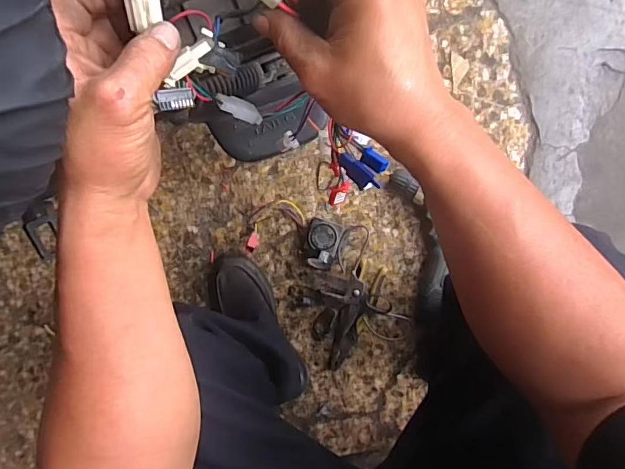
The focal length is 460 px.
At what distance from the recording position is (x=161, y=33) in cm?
26.2

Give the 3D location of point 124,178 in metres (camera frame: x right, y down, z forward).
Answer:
(-0.106, -0.031, 0.265)

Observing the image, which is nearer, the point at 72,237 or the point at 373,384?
the point at 72,237

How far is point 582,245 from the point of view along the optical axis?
0.906 ft

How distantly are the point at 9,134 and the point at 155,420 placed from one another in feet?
0.64

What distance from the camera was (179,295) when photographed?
0.81 meters

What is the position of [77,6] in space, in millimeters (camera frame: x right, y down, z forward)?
(-129, -125, 261)

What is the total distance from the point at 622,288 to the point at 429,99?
0.534ft

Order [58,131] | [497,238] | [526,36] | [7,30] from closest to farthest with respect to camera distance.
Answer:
[7,30], [58,131], [497,238], [526,36]

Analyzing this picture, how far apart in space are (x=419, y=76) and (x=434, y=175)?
54 mm

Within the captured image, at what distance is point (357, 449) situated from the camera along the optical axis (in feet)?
2.58

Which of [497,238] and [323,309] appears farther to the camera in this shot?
[323,309]

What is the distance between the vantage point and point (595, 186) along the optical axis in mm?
765

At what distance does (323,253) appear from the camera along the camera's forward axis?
2.476ft

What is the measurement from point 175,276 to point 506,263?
0.64 meters

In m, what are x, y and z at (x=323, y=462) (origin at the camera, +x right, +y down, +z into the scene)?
(0.011, 0.223, 0.449)

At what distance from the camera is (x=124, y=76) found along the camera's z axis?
0.794 feet

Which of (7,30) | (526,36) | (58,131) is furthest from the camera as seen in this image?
(526,36)

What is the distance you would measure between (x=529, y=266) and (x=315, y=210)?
540 millimetres

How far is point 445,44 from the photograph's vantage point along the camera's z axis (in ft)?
2.52

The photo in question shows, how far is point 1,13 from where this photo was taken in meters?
0.18

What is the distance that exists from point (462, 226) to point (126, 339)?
0.22m

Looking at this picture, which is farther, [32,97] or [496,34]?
[496,34]
